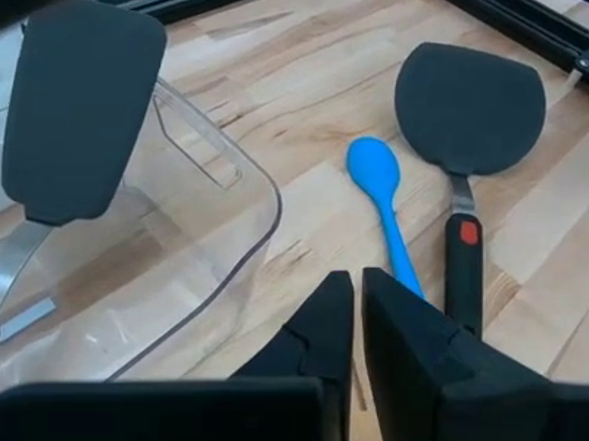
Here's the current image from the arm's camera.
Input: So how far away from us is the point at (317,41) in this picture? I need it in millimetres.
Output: Roughly 491 millimetres from the viewpoint.
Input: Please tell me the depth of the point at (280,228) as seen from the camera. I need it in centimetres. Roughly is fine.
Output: Approximately 35 centimetres.
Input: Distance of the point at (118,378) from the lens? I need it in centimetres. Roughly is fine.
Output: I'd estimate 27 centimetres.
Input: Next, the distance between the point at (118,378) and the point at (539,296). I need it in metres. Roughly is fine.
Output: About 0.28 metres apart.
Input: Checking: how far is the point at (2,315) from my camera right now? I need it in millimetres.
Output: The camera is 284 millimetres from the point at (2,315).
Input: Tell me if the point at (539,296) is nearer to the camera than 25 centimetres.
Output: No.
